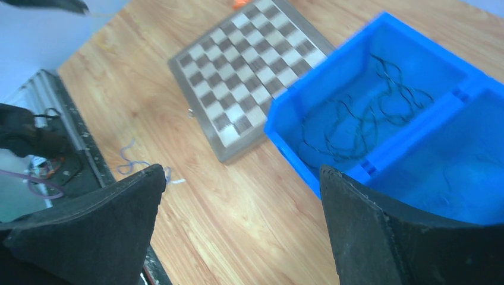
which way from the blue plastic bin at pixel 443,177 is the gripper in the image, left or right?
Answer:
left
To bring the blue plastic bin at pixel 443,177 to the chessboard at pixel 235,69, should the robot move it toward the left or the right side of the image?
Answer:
left
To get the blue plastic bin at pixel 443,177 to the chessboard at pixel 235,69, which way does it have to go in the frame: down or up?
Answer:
up
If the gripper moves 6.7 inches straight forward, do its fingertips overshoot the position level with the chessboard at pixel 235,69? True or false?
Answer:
False
